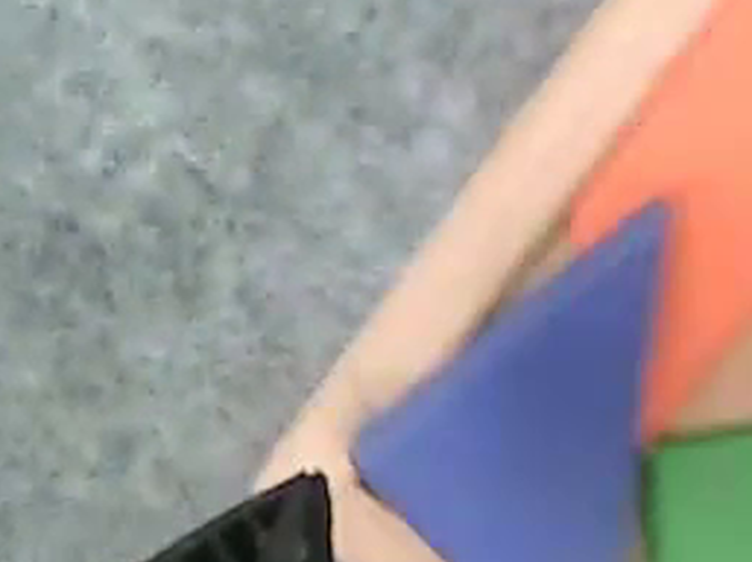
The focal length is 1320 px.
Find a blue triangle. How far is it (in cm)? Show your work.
Pixel: (507, 461)
Opposite edges: (365, 429), (636, 456)
Size in the image = √((636 - 365)² + (456 - 429)²) = 272 px
Actual size ≈ 3.3 cm
Distance = focal length · actual size / size in the image = 1320 · 3.3 / 272 = 16.0 cm
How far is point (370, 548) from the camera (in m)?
0.173
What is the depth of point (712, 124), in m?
0.154
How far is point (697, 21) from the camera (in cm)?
15.1
